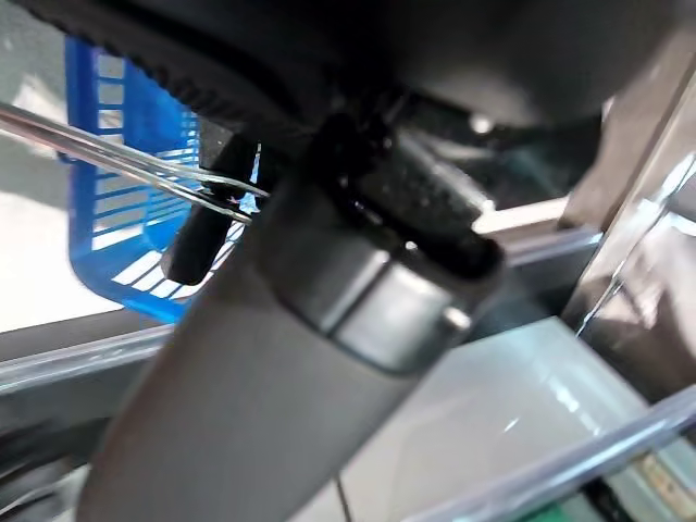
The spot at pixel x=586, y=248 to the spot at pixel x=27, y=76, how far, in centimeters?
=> 114.6
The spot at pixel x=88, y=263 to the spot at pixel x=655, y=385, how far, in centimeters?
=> 133.1
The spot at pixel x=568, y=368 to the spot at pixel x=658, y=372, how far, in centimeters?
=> 28.7
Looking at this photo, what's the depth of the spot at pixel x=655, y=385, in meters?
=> 0.951
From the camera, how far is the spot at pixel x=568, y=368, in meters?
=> 0.919
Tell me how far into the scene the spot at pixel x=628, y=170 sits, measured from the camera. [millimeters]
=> 781
